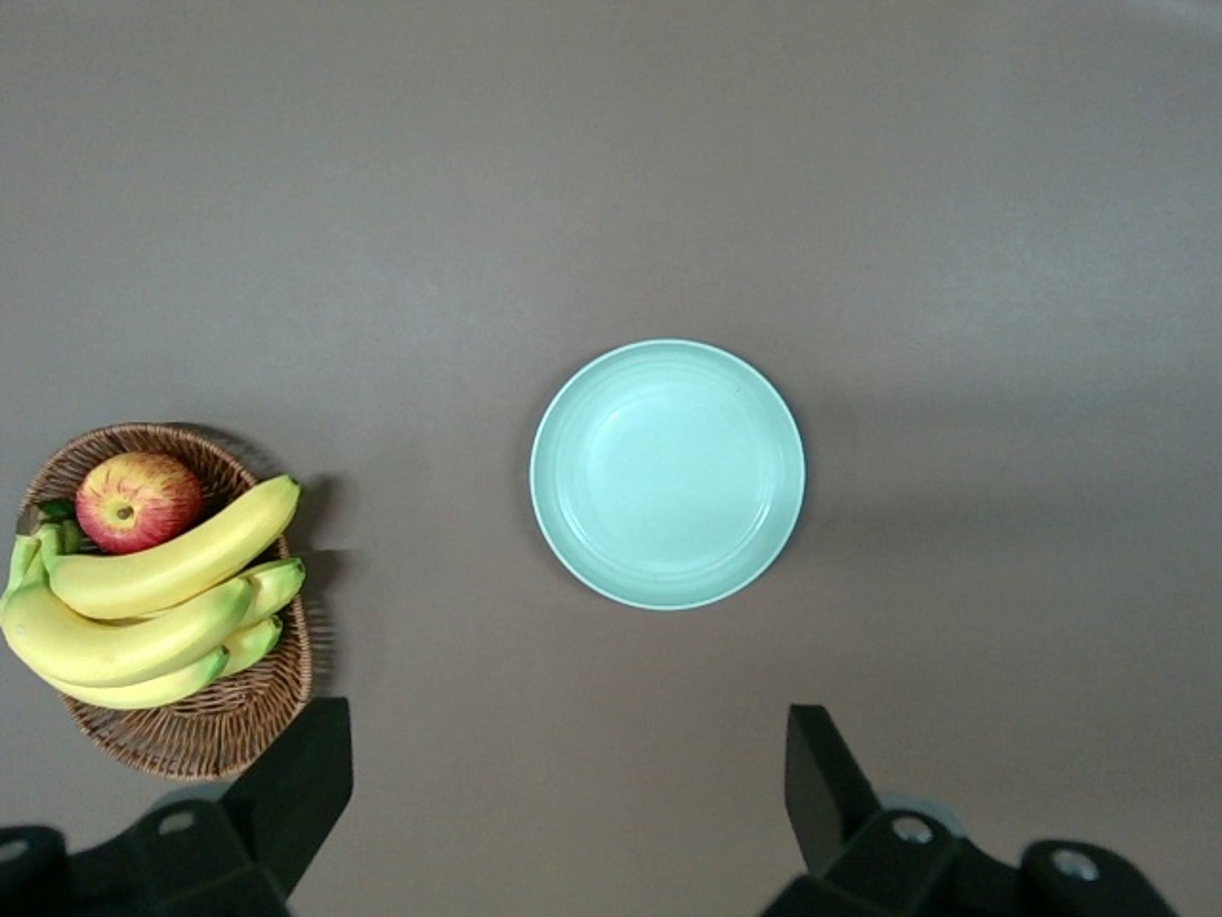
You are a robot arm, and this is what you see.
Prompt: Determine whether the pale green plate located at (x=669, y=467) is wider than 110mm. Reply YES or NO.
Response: YES

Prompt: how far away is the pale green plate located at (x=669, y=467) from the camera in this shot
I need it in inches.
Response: 21.9in or so.

